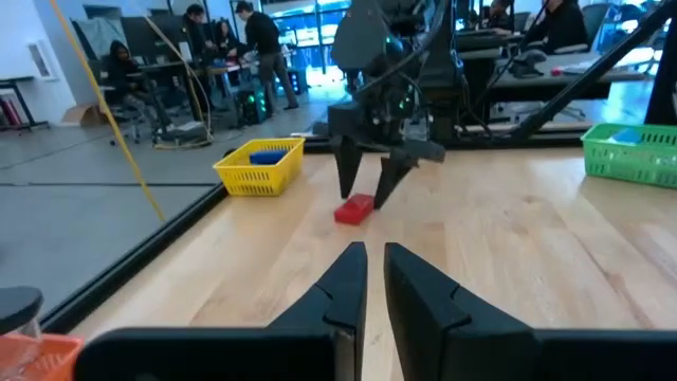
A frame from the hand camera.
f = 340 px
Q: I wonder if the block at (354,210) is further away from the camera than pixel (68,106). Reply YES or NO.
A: NO
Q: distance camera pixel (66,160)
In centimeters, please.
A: 405.0
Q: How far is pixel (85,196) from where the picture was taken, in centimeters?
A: 294.6
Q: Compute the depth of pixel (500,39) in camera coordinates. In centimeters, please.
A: 92.1
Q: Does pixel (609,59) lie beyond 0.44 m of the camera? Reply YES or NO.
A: YES
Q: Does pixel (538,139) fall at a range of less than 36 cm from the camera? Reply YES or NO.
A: NO
